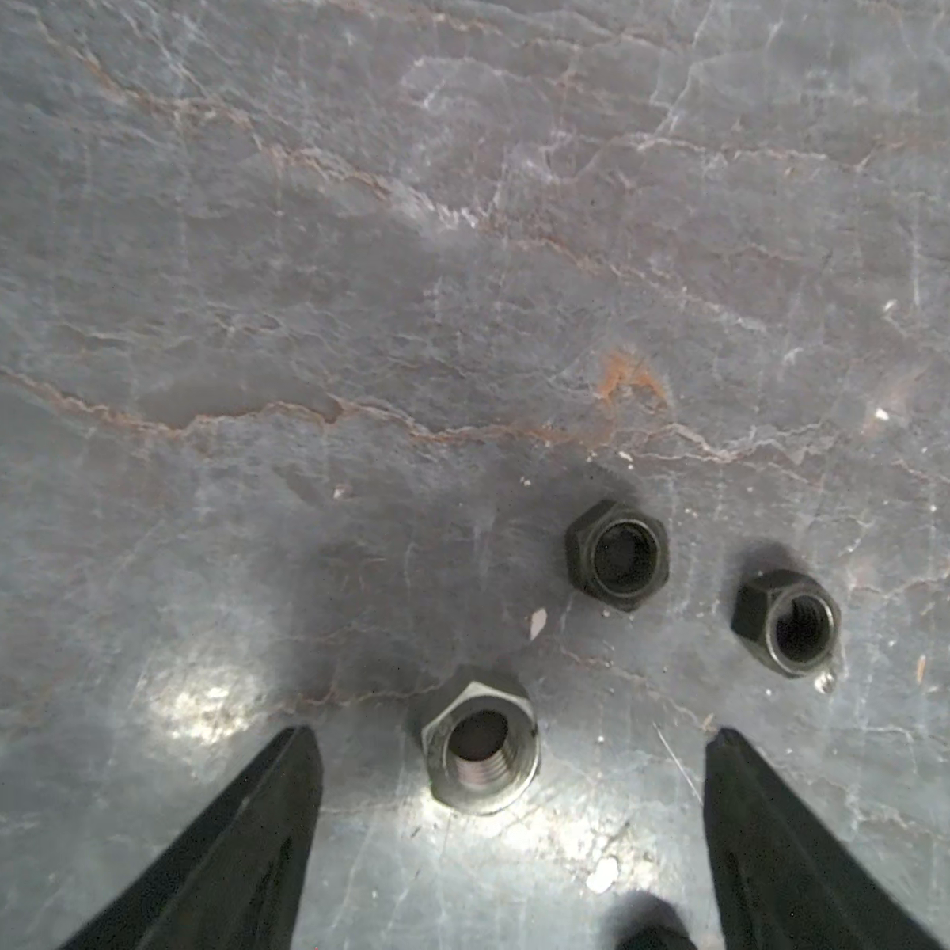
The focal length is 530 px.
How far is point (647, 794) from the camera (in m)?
0.130
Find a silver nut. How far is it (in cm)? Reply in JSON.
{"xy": [476, 710], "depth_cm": 11.0}
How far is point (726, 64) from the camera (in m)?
0.136
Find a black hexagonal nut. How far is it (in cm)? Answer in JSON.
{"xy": [614, 539], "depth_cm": 12.2}
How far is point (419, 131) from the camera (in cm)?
12.1
